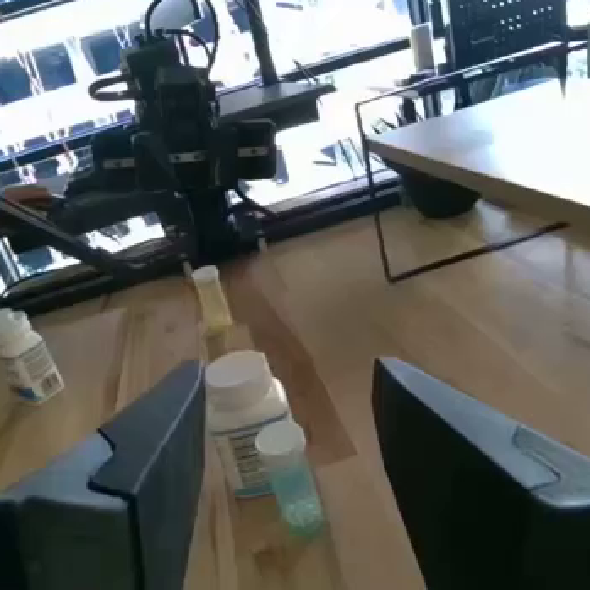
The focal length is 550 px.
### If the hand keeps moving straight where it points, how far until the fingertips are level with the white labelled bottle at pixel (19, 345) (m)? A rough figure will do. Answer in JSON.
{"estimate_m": 0.36}

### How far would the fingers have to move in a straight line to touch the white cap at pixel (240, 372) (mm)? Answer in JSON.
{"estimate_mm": 212}

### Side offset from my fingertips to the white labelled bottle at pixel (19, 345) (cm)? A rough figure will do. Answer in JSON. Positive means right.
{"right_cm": -22}

